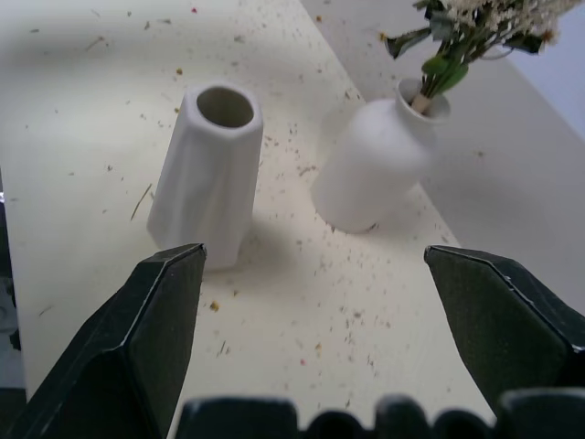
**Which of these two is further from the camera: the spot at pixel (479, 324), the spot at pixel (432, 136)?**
The spot at pixel (432, 136), by depth.

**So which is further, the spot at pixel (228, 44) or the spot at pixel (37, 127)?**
The more distant is the spot at pixel (228, 44).

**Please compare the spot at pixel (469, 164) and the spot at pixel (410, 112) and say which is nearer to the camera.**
the spot at pixel (410, 112)

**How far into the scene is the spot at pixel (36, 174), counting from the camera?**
Depth: 28.7 centimetres.

